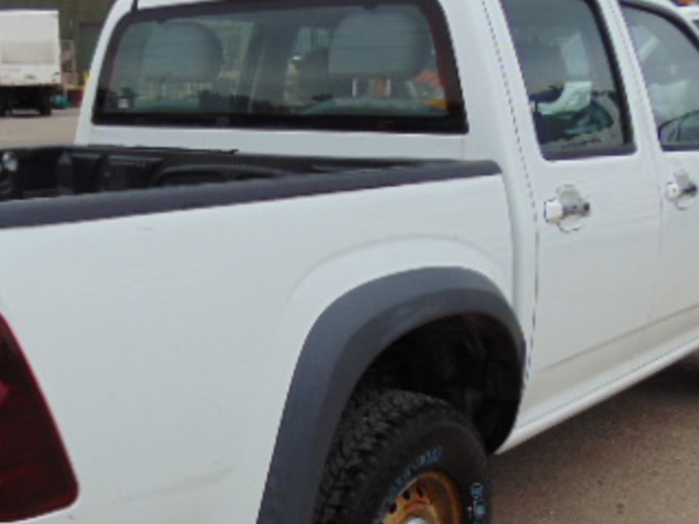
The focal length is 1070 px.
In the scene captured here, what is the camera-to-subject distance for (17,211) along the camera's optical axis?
174 centimetres

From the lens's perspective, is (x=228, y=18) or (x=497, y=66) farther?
(x=228, y=18)

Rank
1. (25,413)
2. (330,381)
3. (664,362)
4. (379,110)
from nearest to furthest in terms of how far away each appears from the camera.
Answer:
(25,413) < (330,381) < (379,110) < (664,362)

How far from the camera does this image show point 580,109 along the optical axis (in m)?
3.61

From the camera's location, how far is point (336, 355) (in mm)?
2303

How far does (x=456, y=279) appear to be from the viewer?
2743mm

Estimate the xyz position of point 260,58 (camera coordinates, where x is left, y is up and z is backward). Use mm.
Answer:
(316, 704, -3800)

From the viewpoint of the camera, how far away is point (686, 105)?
435cm

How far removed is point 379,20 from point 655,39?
52.9 inches

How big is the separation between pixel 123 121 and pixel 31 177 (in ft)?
1.42

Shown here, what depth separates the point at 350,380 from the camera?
235 centimetres

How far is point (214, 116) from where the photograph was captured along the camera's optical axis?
389 cm

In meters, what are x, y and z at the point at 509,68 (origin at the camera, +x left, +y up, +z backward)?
(-0.45, 0.55, -3.24)

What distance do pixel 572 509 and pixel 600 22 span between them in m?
1.74

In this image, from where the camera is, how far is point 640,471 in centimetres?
448

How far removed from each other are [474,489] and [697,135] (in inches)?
81.8

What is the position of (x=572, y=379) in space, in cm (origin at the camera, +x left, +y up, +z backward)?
(-72, -39, -359)

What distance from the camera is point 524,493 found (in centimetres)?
421

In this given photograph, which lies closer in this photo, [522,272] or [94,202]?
[94,202]

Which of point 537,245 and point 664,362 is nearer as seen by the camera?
point 537,245

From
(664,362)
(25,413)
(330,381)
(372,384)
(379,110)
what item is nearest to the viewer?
(25,413)

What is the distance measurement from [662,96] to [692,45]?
0.54 meters

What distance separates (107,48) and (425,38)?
5.21ft
